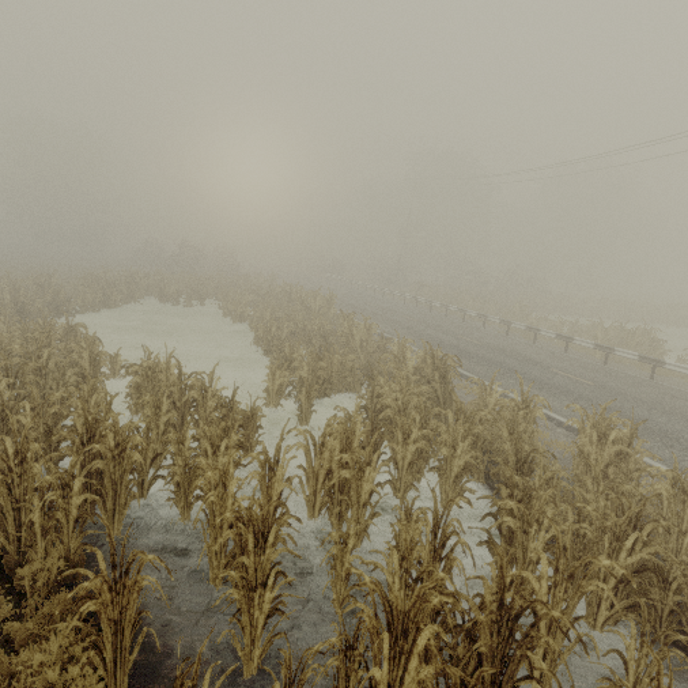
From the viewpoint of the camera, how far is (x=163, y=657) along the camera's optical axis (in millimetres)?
4699

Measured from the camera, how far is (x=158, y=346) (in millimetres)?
19344

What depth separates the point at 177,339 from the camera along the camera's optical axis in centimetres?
2091

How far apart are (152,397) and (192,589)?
3440 mm

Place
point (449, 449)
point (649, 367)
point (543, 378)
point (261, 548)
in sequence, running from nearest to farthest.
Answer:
point (261, 548), point (449, 449), point (543, 378), point (649, 367)

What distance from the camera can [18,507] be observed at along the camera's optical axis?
5414 millimetres

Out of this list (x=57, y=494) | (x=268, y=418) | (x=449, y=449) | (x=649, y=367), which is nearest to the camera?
(x=57, y=494)

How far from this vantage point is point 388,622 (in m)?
3.54

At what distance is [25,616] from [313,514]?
3.91m

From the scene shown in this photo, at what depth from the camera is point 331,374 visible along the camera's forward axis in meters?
13.0

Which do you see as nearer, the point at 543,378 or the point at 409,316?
the point at 543,378

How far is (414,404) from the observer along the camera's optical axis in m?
9.87

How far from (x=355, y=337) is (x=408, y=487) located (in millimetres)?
7988

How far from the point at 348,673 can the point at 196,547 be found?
336 centimetres

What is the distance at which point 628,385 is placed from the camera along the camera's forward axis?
1548 centimetres

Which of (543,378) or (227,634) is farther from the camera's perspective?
(543,378)

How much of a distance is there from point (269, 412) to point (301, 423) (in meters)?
1.48

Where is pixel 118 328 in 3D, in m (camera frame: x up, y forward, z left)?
(0.84, 22.04, 11.70)

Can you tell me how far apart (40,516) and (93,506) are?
1477mm

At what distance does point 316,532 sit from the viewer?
7.11 meters

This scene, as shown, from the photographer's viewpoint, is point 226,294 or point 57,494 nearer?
point 57,494
